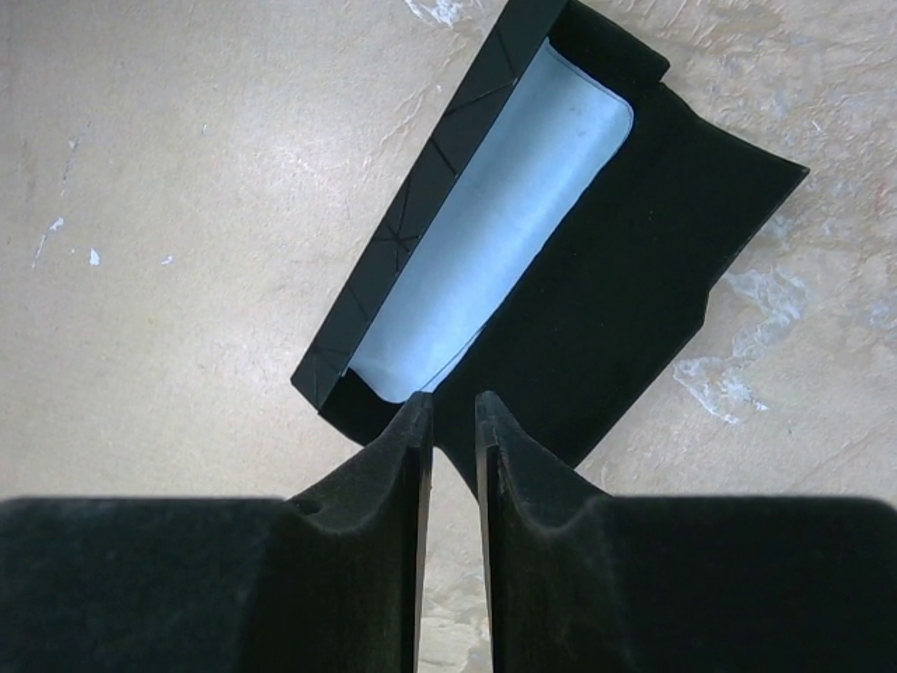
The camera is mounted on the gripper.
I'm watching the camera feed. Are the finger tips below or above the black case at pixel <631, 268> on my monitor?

In the camera image, the finger tips are below the black case at pixel <631, 268>.

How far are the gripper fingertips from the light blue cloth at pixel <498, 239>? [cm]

Around 8.2 cm, I'd say.

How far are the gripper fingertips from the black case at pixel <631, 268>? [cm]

Around 8.7 cm, I'd say.

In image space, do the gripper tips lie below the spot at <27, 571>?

No.

